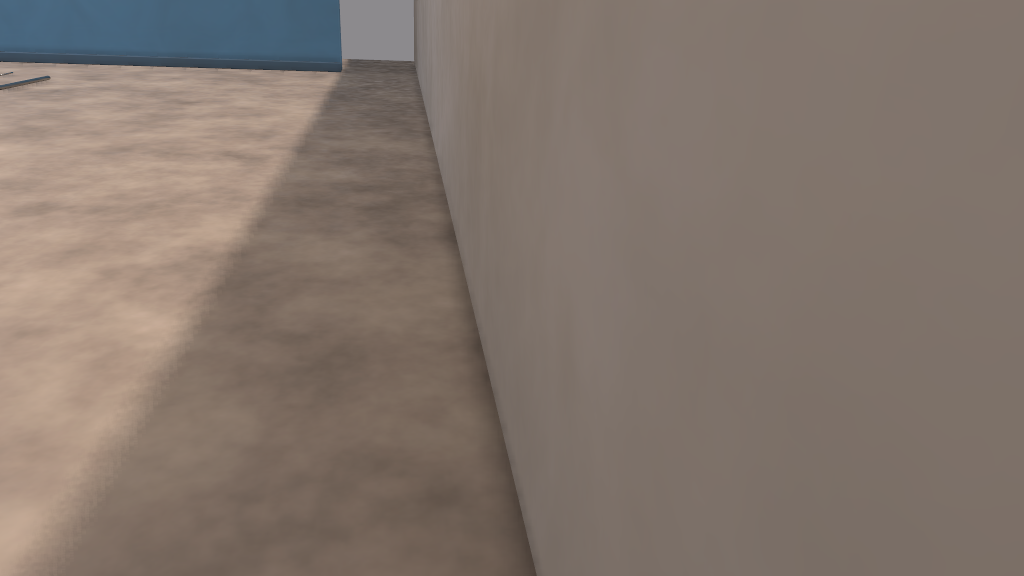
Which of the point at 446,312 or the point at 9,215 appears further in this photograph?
the point at 9,215

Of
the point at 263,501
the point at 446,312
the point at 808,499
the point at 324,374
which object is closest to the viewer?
the point at 808,499

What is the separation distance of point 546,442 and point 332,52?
4644mm

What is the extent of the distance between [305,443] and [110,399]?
1.035ft

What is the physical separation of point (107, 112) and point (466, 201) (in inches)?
94.30

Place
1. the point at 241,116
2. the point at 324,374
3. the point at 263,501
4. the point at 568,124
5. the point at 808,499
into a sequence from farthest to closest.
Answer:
the point at 241,116 > the point at 324,374 > the point at 263,501 > the point at 568,124 > the point at 808,499

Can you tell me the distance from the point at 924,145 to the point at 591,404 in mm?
359

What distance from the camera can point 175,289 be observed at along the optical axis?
4.608 feet

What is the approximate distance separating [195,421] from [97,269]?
0.676m

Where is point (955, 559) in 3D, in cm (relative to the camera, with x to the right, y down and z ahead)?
(11.1, 6.8, 18.0)

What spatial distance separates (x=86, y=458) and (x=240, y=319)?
42.1cm

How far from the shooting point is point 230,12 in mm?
4635

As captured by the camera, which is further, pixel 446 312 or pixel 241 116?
pixel 241 116

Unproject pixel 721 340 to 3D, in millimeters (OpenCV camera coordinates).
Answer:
(90, 23, 309)

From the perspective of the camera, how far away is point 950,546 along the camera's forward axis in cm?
18.1

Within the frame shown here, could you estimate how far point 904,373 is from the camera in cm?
19.7

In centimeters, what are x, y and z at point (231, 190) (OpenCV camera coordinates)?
(-80.6, -28.0, 206.7)

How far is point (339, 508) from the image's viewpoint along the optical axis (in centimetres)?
84.4

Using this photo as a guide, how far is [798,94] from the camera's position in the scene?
247 millimetres

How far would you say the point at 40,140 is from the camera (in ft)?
8.349

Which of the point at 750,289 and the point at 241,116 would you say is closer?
the point at 750,289

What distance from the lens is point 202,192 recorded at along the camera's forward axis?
2035 millimetres

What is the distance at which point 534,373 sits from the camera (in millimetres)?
744
